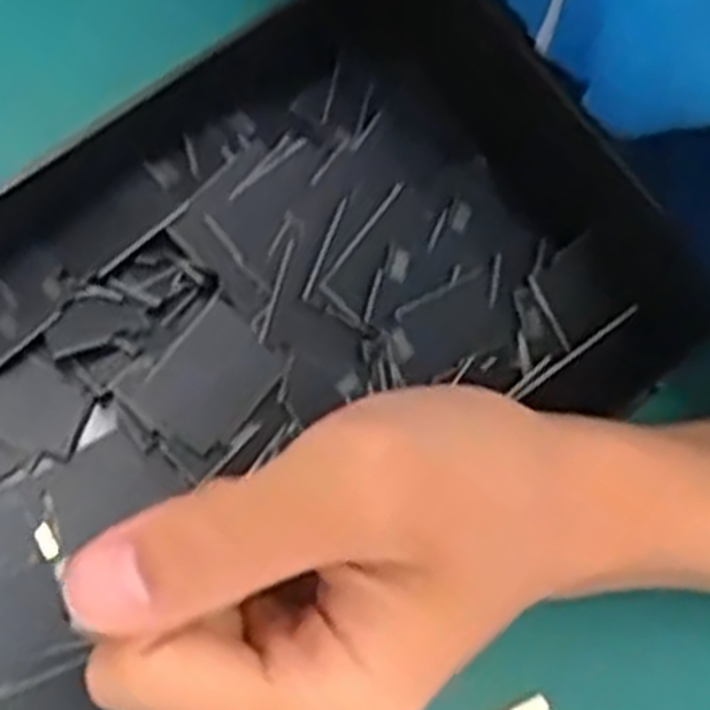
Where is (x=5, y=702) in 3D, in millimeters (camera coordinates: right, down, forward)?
(-100, 100, 314)

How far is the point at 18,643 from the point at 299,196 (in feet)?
0.524

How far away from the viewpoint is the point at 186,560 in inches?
8.33

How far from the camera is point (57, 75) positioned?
455 mm

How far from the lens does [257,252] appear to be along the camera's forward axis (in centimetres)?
35.9

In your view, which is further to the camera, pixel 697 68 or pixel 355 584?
pixel 697 68

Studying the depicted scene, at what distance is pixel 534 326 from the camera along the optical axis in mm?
367

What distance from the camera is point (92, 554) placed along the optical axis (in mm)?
209

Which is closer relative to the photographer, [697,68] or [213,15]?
[697,68]

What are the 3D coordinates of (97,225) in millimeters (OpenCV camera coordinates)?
(-80, -39, 360)

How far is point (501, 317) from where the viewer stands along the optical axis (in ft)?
1.200

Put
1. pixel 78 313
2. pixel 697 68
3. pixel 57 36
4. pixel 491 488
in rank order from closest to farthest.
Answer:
pixel 491 488
pixel 697 68
pixel 78 313
pixel 57 36

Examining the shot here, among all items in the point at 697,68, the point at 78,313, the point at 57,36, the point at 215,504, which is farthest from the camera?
the point at 57,36

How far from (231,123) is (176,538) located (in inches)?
7.94

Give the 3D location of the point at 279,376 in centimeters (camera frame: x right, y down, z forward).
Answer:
(-2.3, 0.7, 34.9)

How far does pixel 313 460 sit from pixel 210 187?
16.2cm

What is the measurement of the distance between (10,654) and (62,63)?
24.0 centimetres

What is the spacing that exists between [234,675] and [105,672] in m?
0.026

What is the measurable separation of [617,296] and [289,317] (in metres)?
0.102

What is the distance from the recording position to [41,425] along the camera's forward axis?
0.347 metres

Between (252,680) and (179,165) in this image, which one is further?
(179,165)

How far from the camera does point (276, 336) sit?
35.1 centimetres

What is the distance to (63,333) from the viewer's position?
345 mm
